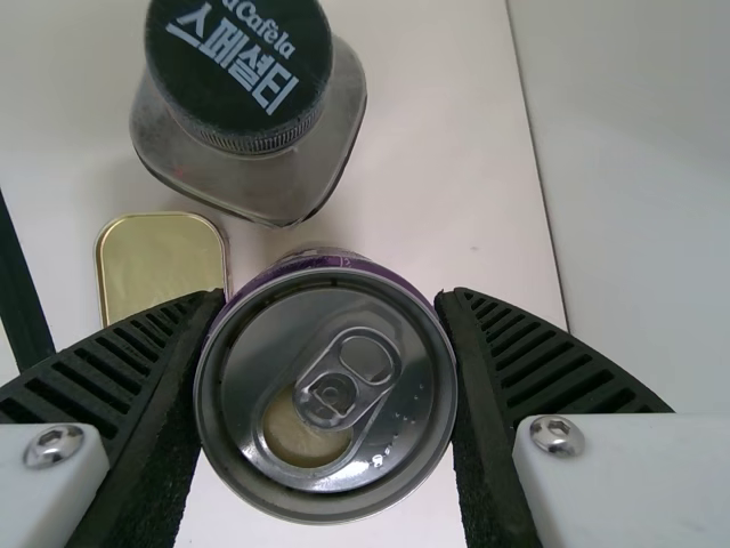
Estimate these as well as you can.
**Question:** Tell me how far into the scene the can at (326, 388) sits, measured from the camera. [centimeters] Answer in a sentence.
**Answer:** The can at (326, 388) is at a depth of 9 centimeters.

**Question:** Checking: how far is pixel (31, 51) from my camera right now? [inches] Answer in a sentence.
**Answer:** The z-distance from the camera to pixel (31, 51) is 9 inches.

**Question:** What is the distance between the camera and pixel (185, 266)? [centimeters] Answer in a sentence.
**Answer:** From the lens, pixel (185, 266) is about 20 centimeters away.

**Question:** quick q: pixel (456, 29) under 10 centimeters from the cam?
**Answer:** No

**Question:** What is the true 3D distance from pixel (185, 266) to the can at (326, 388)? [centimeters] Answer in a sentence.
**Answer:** Going straight from pixel (185, 266) to the can at (326, 388) covers 14 centimeters.

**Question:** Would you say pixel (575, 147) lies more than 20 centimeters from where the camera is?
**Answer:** Yes

